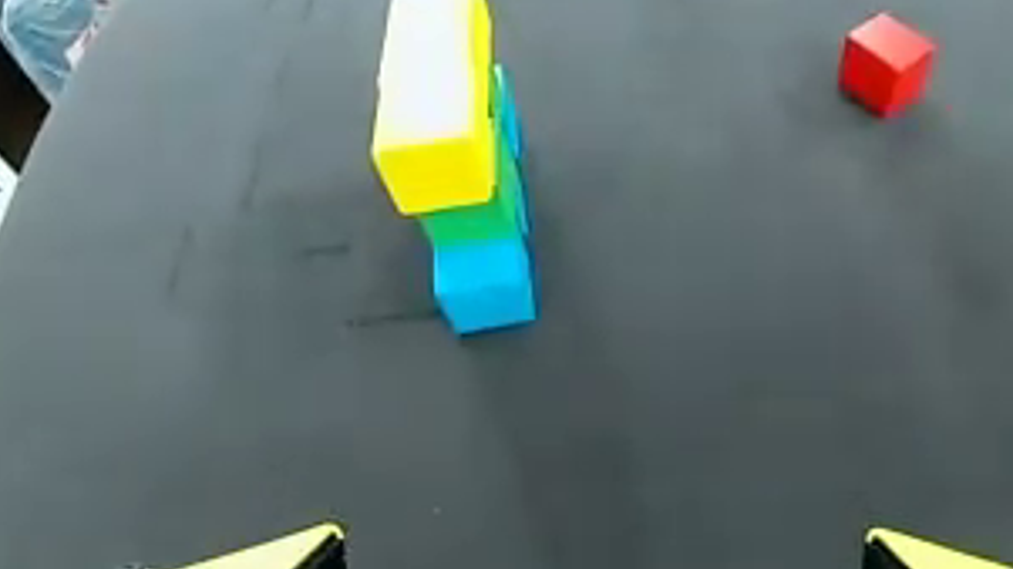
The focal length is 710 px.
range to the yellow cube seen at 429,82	0.207 m.
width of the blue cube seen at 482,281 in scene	0.034 m.
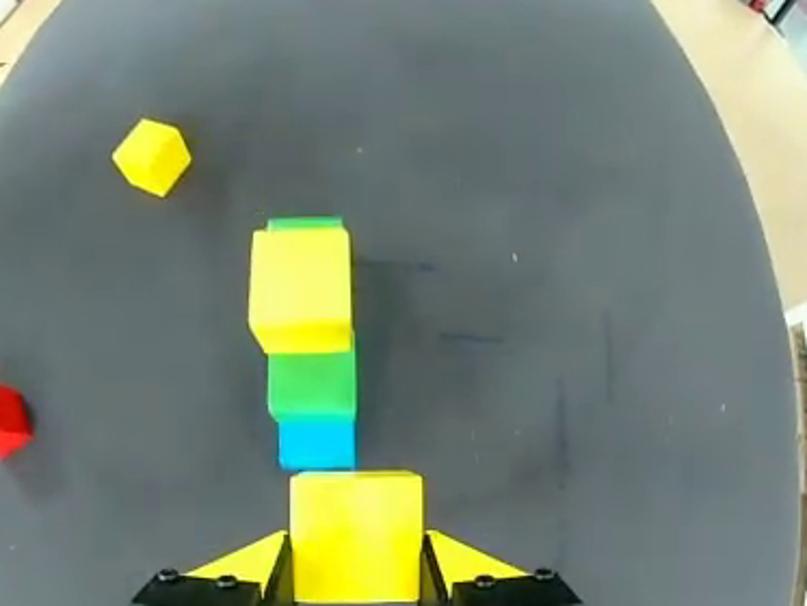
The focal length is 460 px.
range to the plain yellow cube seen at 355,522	0.099 m.
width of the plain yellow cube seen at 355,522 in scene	0.029 m.
